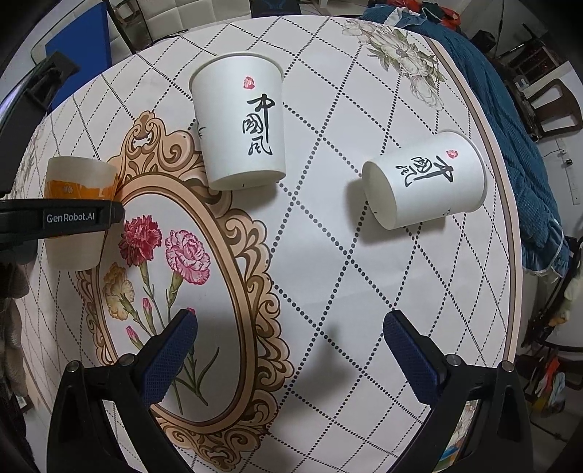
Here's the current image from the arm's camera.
Let me know the depth of the round table located at (364, 290). Give it in m. Number only. 0.172
Given 0.3 m, is the surface at (295, 290) nearer the camera than that? yes
Tell me the distance between the camera and the surface at (178, 125). Give it in m. Number only. 0.161
